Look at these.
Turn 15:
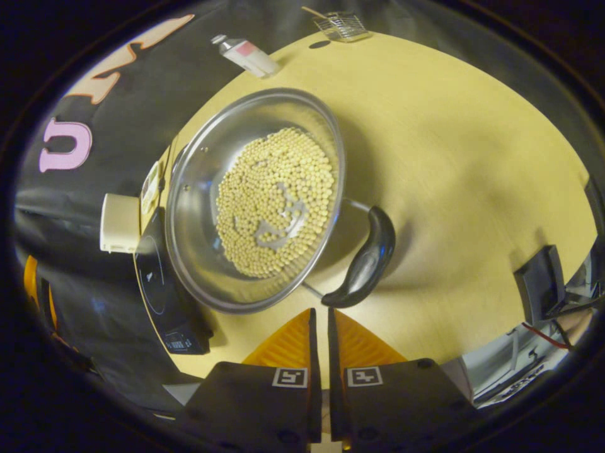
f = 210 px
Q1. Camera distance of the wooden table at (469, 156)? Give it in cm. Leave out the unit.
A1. 13.5

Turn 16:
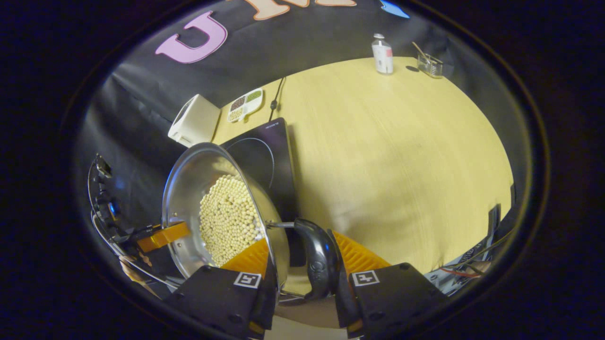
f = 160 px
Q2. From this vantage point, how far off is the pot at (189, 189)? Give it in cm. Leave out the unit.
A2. 22.1

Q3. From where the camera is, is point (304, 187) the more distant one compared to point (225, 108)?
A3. no

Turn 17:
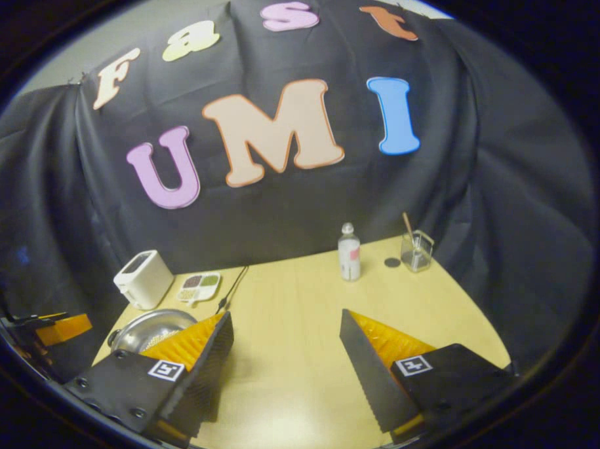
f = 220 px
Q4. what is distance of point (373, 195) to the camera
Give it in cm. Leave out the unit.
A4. 64.2

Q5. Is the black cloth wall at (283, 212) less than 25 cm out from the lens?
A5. no

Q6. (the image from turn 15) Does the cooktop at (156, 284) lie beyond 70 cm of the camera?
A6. no

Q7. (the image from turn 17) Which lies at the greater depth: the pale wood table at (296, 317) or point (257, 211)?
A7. point (257, 211)

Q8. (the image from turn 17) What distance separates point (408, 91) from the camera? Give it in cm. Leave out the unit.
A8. 48.2

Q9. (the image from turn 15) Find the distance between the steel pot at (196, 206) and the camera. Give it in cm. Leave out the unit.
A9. 28.1

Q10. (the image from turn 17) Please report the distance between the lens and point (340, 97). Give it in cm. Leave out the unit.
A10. 49.2

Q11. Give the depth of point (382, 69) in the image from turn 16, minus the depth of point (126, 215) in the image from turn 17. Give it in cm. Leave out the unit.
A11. -31.8

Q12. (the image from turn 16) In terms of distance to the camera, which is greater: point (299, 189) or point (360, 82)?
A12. point (360, 82)

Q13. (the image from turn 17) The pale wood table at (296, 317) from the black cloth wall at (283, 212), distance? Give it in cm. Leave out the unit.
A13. 33.3

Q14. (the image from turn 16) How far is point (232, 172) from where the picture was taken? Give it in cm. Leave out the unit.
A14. 20.6

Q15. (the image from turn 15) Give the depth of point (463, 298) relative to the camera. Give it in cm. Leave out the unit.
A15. 12.6

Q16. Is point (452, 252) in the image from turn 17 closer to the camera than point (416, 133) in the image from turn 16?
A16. no

